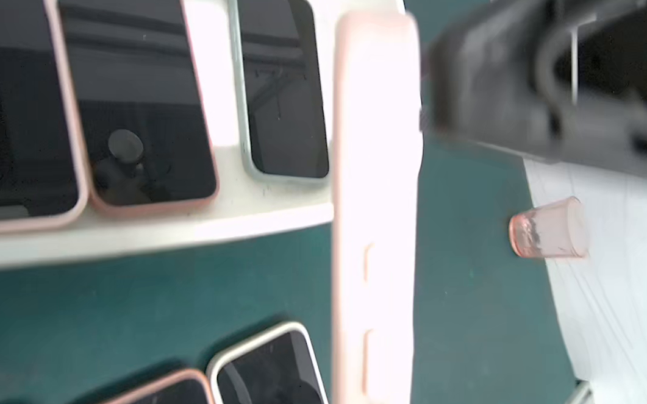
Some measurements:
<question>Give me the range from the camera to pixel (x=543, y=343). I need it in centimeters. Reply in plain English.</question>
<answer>It's roughly 51.8 cm from the lens.</answer>
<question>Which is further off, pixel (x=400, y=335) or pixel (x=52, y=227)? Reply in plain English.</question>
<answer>Pixel (x=52, y=227), by depth.</answer>
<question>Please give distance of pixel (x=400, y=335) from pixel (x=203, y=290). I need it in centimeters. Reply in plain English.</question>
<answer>22.1 cm</answer>
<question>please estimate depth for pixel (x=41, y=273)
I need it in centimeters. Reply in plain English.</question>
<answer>Depth: 21.9 cm.</answer>
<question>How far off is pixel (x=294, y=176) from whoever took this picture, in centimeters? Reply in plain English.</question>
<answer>That's 31.5 cm.</answer>
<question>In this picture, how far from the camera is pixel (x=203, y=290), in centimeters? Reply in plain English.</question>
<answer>It's about 26.4 cm away.</answer>
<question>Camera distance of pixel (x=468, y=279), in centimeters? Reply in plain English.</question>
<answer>Close to 44.0 cm.</answer>
